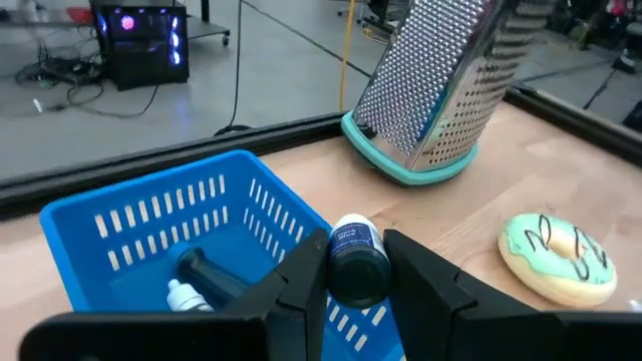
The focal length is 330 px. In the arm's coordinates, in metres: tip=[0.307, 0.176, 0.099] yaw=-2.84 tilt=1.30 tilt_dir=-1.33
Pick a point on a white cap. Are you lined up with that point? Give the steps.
White cap: pixel (186, 300)
Going straight down, the gripper lands at: (353, 240)
Error right in the image: about -0.066 m
Error up in the image: about 0.025 m (as if seen from straight overhead; perspective puts the point's pixel below the landing spot)
Image right, in the arm's axes = (cos(yaw), sin(yaw)) = (cos(-2.84), sin(-2.84)) = (-0.955, -0.297)
Image up, in the arm's axes = (-sin(yaw), cos(yaw)) = (0.297, -0.955)
Move = error right * image right + error up * image up = -0.066 * (-0.955, -0.297) + 0.025 * (0.297, -0.955) = (0.070, -0.004) m
Goal = tip + move = (0.307, 0.176) + (0.070, -0.004) = (0.377, 0.172) m
Length of the move = sqrt(0.070^2 + (-0.004)^2) = 0.070 m
Lined up (within 0.02 m)? 0.070 >= 0.02, so no
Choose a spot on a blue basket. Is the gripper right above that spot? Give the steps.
Blue basket: pixel (215, 204)
Going straight down, the gripper lands at: (353, 240)
Error right in the image: about -0.068 m
Error up in the image: about 0.090 m
Image right, in the arm's axes = (cos(yaw), sin(yaw)) = (cos(-2.84), sin(-2.84)) = (-0.955, -0.297)
Image up, in the arm's axes = (-sin(yaw), cos(yaw)) = (0.297, -0.955)
Move = error right * image right + error up * image up = -0.068 * (-0.955, -0.297) + 0.090 * (0.297, -0.955) = (0.092, -0.066) m
Goal = tip + move = (0.307, 0.176) + (0.092, -0.066) = (0.399, 0.110) m
Length of the move = sqrt(0.092^2 + (-0.066)^2) = 0.113 m
Lined up (within 0.02 m)? 0.113 >= 0.02, so no
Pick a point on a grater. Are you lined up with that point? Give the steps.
Grater: pixel (413, 125)
Going straight down, the gripper lands at: (353, 240)
Error right in the image: about 0.074 m
Error up in the image: about 0.180 m
Image right, in the arm's axes = (cos(yaw), sin(yaw)) = (cos(-2.84), sin(-2.84)) = (-0.955, -0.297)
Image up, in the arm's axes = (-sin(yaw), cos(yaw)) = (0.297, -0.955)
Move = error right * image right + error up * image up = 0.074 * (-0.955, -0.297) + 0.180 * (0.297, -0.955) = (-0.017, -0.194) m
Goal = tip + move = (0.307, 0.176) + (-0.017, -0.194) = (0.290, -0.018) m
Length of the move = sqrt((-0.017)^2 + (-0.194)^2) = 0.195 m
Lined up (within 0.02 m)? 0.195 >= 0.02, so no
